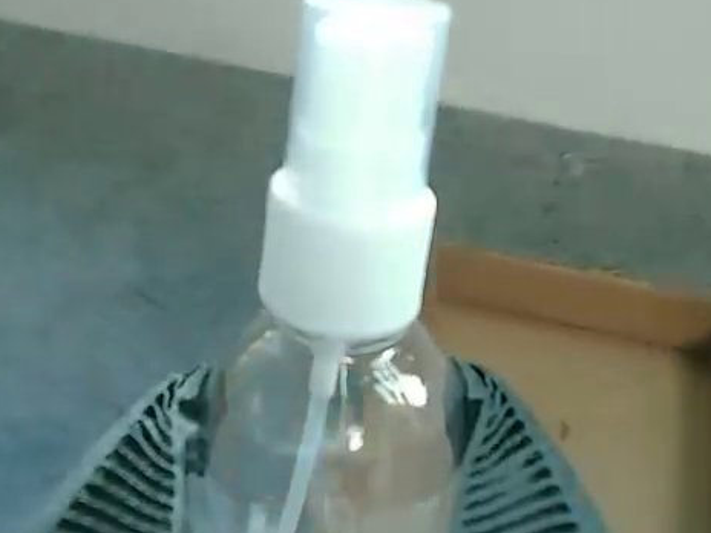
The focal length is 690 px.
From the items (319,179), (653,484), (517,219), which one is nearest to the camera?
(319,179)

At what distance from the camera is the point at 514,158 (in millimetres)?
413

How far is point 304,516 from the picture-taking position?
0.11 m

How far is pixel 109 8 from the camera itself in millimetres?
506

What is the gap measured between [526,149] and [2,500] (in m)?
0.33

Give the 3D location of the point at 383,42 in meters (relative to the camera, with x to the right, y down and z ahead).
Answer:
(0.003, -0.026, 0.081)

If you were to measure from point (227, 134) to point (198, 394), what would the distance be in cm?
36.2

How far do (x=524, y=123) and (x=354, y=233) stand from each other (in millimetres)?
367

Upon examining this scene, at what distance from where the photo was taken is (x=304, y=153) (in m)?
0.09

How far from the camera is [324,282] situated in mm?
94

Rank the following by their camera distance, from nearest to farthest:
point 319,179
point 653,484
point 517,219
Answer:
point 319,179 < point 653,484 < point 517,219

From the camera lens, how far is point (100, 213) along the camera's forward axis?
1.378ft

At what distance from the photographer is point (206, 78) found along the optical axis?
0.49m

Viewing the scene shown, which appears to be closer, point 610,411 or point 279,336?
point 279,336

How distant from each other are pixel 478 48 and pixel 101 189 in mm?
248

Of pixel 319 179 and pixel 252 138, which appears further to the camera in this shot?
pixel 252 138

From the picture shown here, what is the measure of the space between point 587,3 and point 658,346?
0.18 meters

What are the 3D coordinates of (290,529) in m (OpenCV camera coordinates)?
(-0.010, 0.040, 0.107)

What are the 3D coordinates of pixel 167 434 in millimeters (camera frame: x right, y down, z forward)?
(-27, 25, 102)

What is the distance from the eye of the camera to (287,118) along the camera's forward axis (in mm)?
456

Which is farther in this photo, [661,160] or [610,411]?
[661,160]

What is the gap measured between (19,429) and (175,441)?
0.28m

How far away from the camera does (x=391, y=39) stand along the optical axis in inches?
3.17
